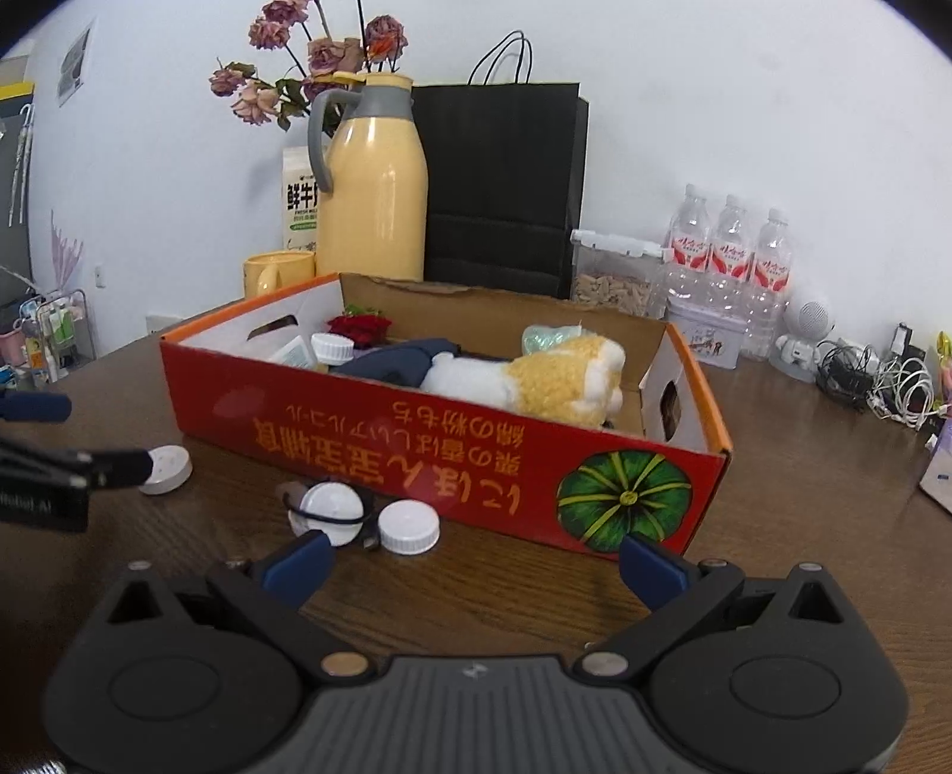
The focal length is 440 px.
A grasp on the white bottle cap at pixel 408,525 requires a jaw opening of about 2.8 centimeters.
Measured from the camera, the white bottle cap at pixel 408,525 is 20.4 centimeters away.
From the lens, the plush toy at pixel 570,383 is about 22.2 centimeters away.
